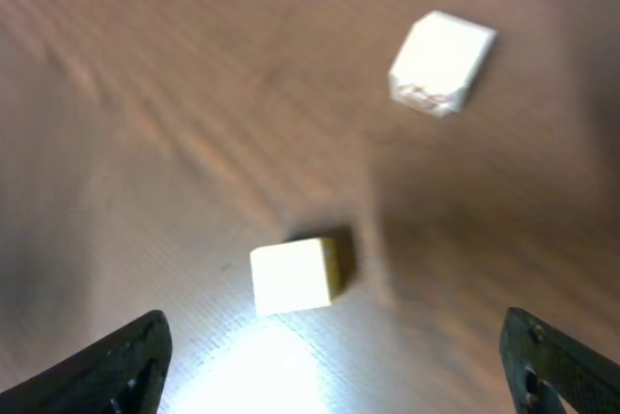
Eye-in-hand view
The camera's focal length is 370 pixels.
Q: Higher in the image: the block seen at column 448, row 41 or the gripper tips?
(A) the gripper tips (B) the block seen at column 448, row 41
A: B
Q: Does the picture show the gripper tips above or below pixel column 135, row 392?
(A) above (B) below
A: A
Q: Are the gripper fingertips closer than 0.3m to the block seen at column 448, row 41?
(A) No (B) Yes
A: B
